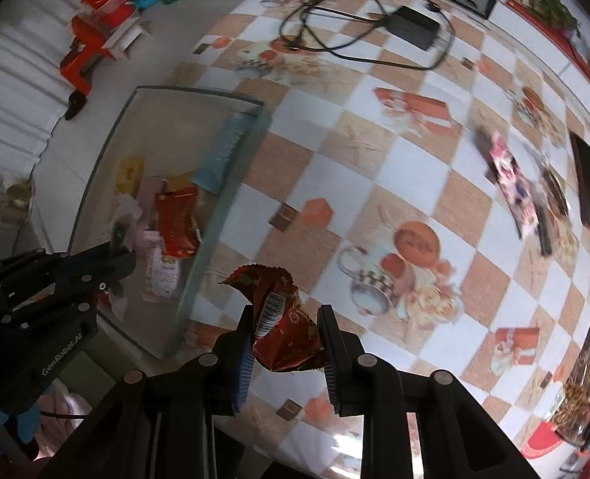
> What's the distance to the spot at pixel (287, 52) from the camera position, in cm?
about 27.3 cm
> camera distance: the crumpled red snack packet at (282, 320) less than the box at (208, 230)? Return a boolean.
true
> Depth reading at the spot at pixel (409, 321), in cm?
about 23.1 cm
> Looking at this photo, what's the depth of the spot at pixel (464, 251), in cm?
about 22.8 cm
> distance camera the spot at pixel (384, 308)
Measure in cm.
about 23.6 cm
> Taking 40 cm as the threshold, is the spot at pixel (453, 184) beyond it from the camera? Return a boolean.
false
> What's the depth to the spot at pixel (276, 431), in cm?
about 23.7 cm
